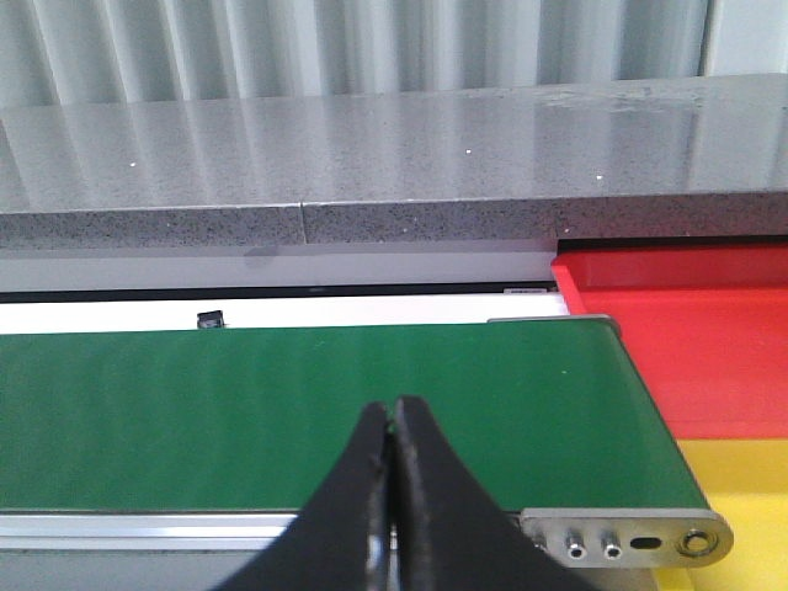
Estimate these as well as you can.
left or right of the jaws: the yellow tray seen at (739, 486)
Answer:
Right
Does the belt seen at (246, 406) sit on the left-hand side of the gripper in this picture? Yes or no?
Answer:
Yes
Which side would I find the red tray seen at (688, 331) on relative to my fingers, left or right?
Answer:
Right
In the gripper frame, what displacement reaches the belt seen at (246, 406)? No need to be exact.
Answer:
8 centimetres left / 10 centimetres down / 18 centimetres forward
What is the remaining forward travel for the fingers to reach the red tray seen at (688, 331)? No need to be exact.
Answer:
~33 centimetres
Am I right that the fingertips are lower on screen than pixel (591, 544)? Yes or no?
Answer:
No
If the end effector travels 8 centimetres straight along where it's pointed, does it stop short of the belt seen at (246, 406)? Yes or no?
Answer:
Yes
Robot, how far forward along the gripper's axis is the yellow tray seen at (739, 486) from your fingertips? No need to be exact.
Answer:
~17 centimetres
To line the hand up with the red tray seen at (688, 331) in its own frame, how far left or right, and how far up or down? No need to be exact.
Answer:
23 centimetres right / 13 centimetres down
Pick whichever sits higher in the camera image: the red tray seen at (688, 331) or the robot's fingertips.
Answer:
The red tray seen at (688, 331)
